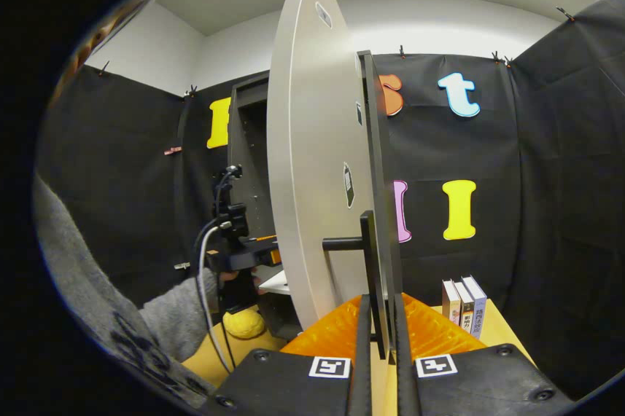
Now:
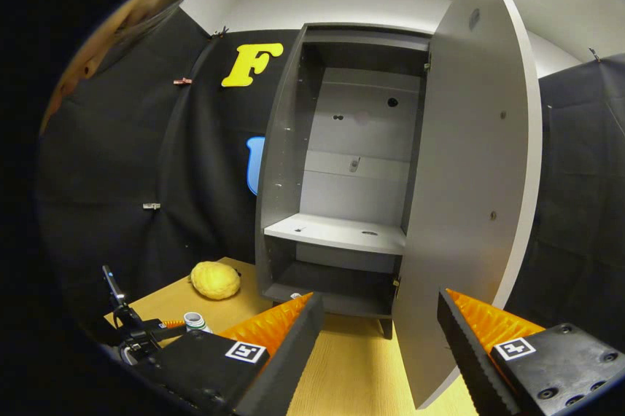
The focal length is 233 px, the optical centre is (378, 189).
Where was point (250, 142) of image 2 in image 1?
hidden
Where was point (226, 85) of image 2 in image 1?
[211, 147]
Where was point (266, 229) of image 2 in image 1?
[261, 287]
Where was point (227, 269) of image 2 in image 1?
[250, 313]
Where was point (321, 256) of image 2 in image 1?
hidden
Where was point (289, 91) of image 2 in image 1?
[242, 161]
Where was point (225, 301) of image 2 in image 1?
[254, 339]
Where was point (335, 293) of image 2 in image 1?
hidden
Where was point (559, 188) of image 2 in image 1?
[570, 176]
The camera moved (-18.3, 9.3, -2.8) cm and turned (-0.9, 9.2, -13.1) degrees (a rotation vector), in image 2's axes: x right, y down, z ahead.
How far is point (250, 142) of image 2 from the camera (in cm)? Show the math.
Same point in image 1: hidden, so can't triangulate
Depth by eye ≈ 86.3 cm
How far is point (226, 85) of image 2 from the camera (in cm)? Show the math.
Same point in image 1: (211, 147)
Lens distortion: too large to triangulate
Depth by eye ≈ 82.5 cm
